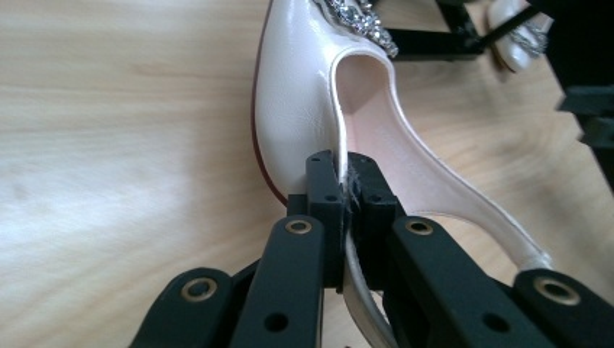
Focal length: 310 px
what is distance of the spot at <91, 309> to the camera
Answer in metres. 0.130 metres.
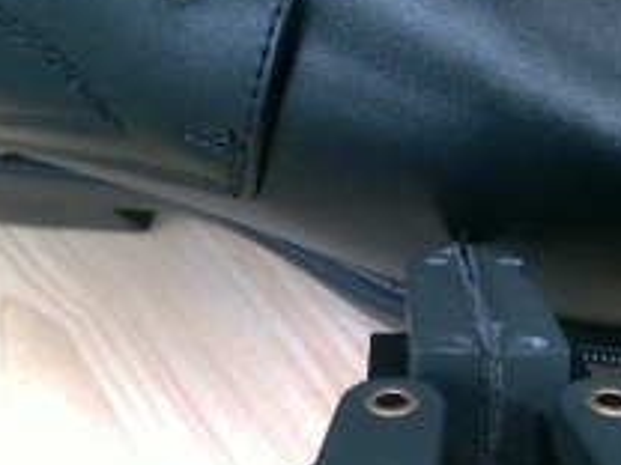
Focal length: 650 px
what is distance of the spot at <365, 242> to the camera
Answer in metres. 0.121 metres.
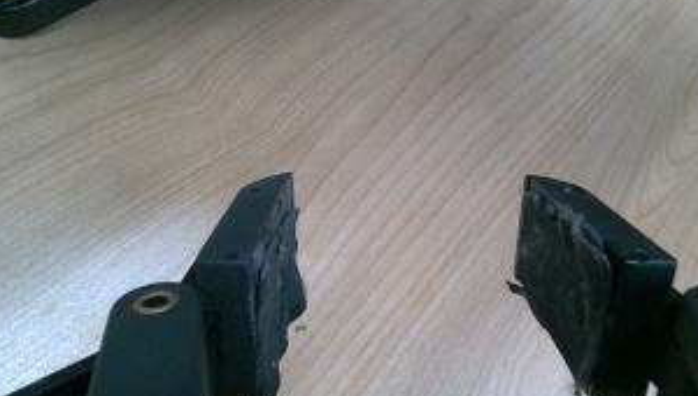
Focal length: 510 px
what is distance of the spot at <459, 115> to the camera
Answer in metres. 0.229 metres.
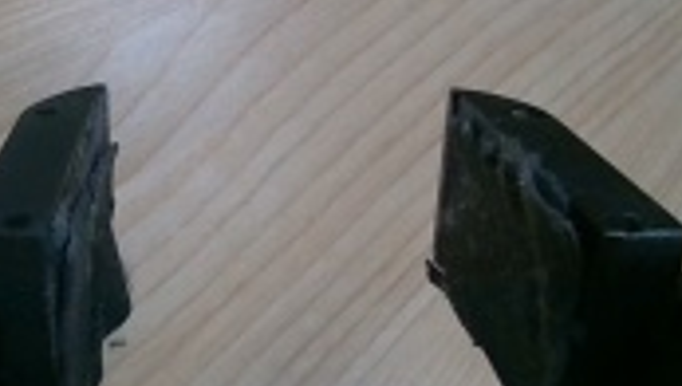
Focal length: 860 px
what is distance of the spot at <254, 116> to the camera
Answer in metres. 0.172 metres.
